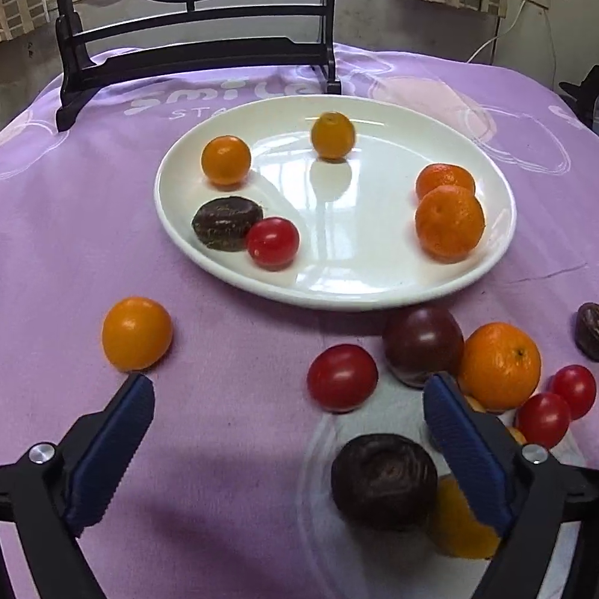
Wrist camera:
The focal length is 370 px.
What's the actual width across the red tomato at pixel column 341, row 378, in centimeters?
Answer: Somewhere near 3.1 centimeters.
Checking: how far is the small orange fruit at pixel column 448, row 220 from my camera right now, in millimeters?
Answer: Estimated at 199 millimeters.
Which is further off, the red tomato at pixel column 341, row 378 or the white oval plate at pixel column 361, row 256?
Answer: It's the white oval plate.
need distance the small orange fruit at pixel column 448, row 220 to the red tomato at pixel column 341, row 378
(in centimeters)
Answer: It's about 11.2 centimeters.
